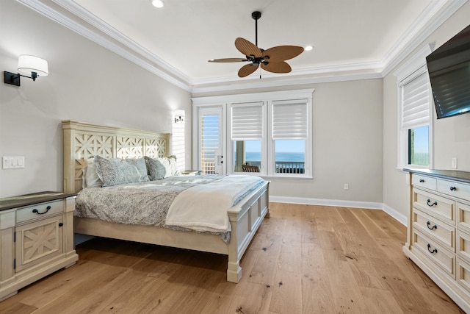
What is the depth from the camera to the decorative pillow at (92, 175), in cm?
277.8
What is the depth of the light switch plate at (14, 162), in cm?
216.5
